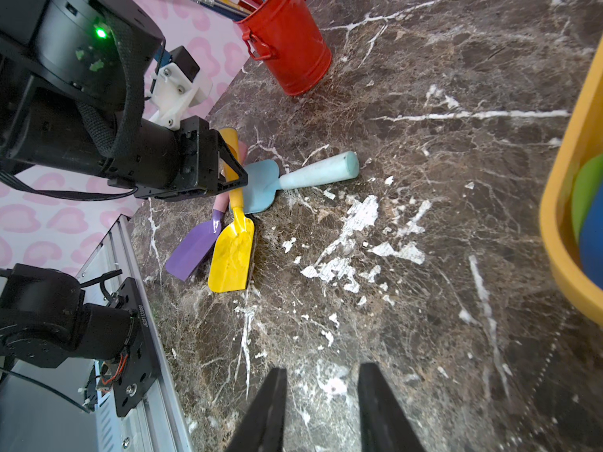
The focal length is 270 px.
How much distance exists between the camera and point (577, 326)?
0.15 meters

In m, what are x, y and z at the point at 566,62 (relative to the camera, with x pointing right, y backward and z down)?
(0.220, -0.210, -0.127)

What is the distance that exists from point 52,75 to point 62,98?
0.02 meters

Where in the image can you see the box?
[598, 115]

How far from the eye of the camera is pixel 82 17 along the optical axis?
156 mm

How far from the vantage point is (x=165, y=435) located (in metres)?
0.29

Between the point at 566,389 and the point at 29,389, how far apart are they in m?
0.77

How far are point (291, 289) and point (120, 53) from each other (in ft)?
0.71

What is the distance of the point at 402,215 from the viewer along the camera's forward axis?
238mm

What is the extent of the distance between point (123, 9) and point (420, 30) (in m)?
0.32

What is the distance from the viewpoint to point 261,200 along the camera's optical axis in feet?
1.15

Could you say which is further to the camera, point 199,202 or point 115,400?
point 199,202

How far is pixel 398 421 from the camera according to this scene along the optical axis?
6.6cm

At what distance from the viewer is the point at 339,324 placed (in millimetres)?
230

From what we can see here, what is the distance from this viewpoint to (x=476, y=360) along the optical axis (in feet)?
0.55

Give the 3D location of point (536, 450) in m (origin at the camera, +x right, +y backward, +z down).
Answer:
(0.130, -0.137, 0.115)

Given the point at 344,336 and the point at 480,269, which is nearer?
the point at 480,269
